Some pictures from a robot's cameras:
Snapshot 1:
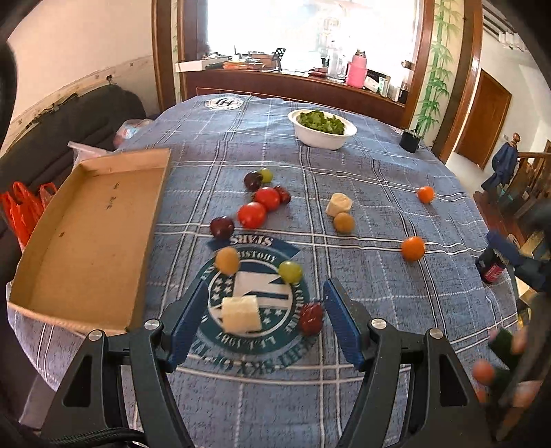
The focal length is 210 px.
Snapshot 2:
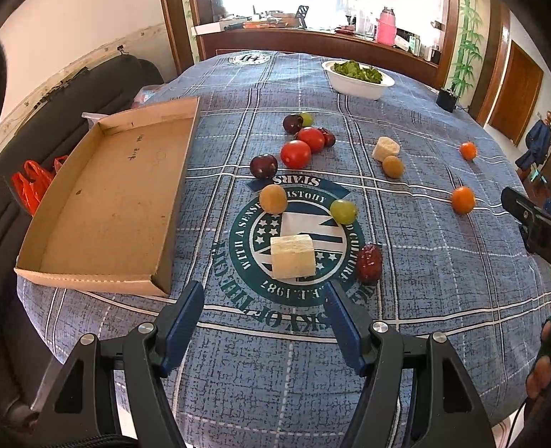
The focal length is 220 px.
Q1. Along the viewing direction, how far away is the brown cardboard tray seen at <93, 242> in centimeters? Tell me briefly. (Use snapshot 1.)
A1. Around 21.7 centimetres.

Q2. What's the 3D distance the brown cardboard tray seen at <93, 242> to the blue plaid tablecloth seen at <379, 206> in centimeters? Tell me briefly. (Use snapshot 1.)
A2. About 42.9 centimetres apart.

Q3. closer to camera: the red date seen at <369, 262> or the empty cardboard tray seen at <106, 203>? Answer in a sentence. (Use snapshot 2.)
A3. The red date is the nearer one.

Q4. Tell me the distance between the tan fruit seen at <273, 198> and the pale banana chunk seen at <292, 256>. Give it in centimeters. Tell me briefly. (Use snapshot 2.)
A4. Roughly 6.0 centimetres.

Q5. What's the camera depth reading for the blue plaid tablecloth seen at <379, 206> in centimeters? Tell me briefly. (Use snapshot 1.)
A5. About 30.7 centimetres.

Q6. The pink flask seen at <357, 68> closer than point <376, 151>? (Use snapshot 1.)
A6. No.

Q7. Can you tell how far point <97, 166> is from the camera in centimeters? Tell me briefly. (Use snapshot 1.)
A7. Roughly 30.3 centimetres.

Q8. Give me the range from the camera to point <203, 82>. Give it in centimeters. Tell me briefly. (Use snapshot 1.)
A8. Around 95.2 centimetres.

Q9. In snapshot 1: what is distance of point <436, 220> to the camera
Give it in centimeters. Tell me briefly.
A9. Roughly 29.8 centimetres.

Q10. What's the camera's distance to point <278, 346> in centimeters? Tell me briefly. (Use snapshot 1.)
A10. 17.0 centimetres.

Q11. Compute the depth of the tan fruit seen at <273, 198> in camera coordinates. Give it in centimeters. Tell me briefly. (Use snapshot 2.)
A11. 19.1 centimetres.

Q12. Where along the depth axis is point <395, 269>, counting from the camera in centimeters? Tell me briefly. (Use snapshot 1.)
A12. 22.9 centimetres.

